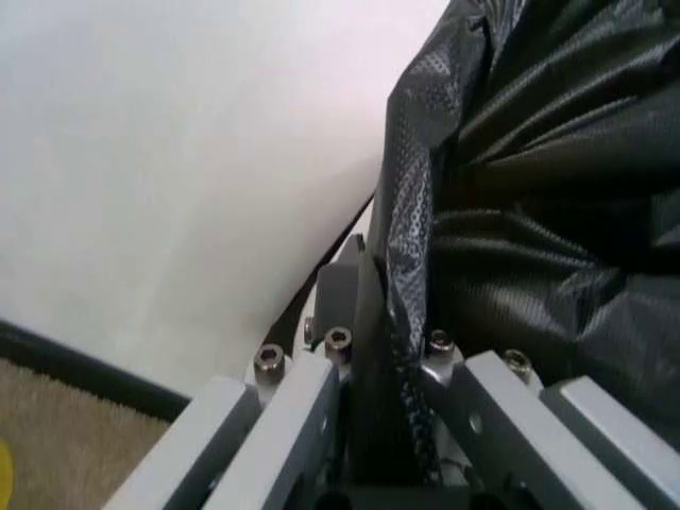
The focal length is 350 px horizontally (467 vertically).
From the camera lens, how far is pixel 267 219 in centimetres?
35.7

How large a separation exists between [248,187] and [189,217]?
0.213 feet

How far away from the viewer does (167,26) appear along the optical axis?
0.256 meters

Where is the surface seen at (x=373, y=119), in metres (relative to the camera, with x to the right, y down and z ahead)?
(0.032, -0.095, 0.317)

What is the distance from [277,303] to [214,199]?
0.429 ft

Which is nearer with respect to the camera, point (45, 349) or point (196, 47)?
point (196, 47)

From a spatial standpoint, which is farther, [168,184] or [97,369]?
[97,369]

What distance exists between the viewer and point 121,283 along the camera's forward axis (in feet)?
1.231

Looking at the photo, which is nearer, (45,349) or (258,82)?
(258,82)

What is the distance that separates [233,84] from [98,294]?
24.7 centimetres

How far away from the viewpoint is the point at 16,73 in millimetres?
257

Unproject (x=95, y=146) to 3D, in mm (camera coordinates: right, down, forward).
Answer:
(-210, -71, 293)

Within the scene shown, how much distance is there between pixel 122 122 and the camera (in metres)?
0.287

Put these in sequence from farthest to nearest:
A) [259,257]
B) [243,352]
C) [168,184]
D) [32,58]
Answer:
[243,352] → [259,257] → [168,184] → [32,58]

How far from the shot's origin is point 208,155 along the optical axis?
313mm

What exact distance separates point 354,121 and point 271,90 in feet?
0.250

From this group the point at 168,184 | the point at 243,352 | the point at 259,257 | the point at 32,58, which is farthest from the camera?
the point at 243,352

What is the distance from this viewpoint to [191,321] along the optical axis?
0.420 meters

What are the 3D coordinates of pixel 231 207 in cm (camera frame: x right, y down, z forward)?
(-10.8, -3.7, 34.4)

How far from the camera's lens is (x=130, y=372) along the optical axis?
1.509 feet

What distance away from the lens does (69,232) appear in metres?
0.333

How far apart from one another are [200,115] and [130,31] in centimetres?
6.4

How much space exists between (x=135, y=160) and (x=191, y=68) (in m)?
0.087
